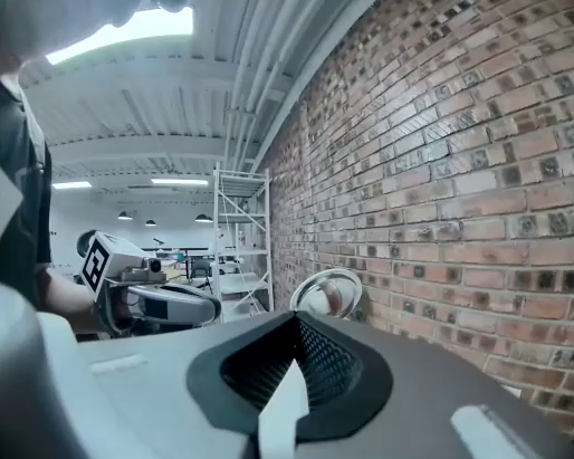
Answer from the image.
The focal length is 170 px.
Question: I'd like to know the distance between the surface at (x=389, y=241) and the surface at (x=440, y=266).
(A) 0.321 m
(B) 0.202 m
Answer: B

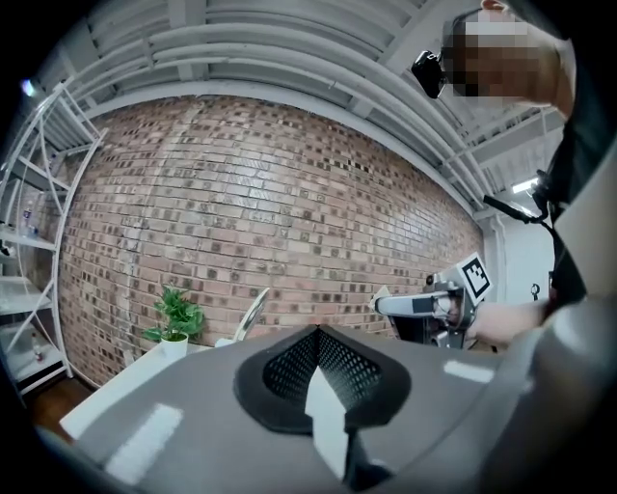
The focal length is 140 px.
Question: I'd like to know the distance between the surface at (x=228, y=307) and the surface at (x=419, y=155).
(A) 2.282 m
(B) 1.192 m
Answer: A

